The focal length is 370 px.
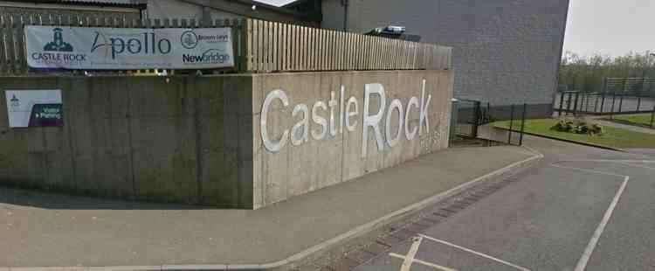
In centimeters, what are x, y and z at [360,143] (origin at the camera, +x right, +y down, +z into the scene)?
(68, 17, 777)

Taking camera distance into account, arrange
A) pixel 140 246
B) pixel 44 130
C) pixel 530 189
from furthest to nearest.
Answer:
pixel 530 189
pixel 44 130
pixel 140 246

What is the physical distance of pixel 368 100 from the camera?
25.5ft

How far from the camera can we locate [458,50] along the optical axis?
58.3 feet

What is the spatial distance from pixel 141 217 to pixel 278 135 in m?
2.23

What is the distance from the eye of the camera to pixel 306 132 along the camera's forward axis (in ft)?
21.2

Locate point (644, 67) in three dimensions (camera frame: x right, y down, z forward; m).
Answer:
(32.59, -6.97, 38.53)

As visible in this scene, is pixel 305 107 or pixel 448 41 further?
pixel 448 41

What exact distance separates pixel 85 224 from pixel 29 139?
1.97 meters

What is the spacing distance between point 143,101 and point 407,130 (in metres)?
6.11

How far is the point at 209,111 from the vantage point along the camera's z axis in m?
5.49

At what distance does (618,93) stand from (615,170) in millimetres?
22568

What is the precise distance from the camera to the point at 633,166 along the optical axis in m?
11.3

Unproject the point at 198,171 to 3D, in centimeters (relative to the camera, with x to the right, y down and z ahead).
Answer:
(-196, 55, 568)

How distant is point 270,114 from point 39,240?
10.5 feet

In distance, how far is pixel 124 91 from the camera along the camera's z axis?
18.0ft

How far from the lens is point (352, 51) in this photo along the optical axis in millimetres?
7336

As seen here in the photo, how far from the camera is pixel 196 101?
548 centimetres

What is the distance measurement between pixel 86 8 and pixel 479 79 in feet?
54.6

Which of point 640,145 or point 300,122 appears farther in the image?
point 640,145

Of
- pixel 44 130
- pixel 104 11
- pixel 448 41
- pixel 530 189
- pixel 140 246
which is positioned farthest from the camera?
pixel 448 41

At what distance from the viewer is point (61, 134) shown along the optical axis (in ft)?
18.4

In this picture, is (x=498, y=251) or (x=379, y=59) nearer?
(x=498, y=251)
